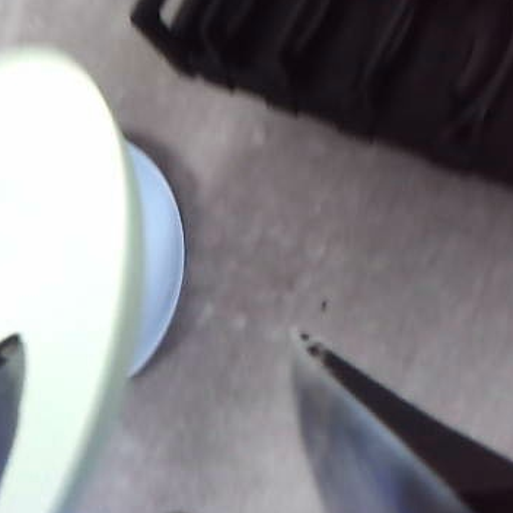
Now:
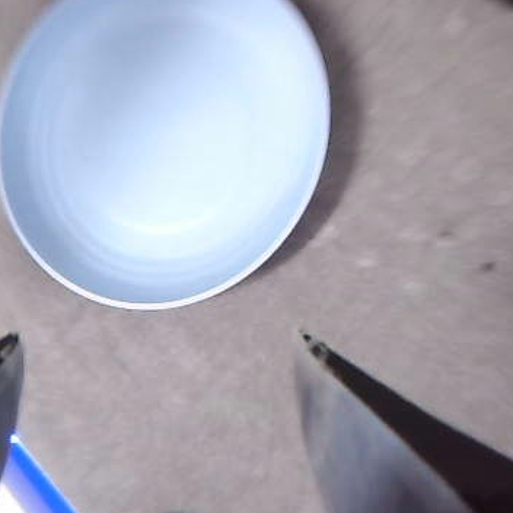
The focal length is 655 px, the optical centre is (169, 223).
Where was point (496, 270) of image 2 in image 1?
[329, 306]
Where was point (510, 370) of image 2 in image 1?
hidden
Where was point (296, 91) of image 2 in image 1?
[160, 211]
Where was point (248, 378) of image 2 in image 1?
[175, 445]
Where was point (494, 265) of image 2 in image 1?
[327, 303]
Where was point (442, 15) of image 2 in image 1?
[248, 136]
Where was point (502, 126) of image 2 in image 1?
[305, 201]
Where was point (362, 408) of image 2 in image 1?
on the gripper
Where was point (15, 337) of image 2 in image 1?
on the gripper
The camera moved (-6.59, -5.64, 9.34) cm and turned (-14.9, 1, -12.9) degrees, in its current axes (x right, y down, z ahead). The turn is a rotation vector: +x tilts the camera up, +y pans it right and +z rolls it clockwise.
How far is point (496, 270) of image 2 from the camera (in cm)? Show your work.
In image 1: (329, 306)
Lens distortion: small
Without the rotation = (329, 306) rotated by (14.9, -1, 12.9) degrees = (313, 168)
Parallax in x = 313 - 496 = -183 px
Pixels from centre = 313 - 169 = 144 px
Depth = (focal length × move right - pixels from centre × move ahead) / parallax = (655 × (-6.59) - 144 × 9.34) / (-183) = (-4316.45 - 1344.96) / (-183) = -5661.41 / (-183) = 30.9 cm
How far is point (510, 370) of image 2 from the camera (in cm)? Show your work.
In image 1: hidden, so can't triangulate
Depth ≈ 30.7 cm
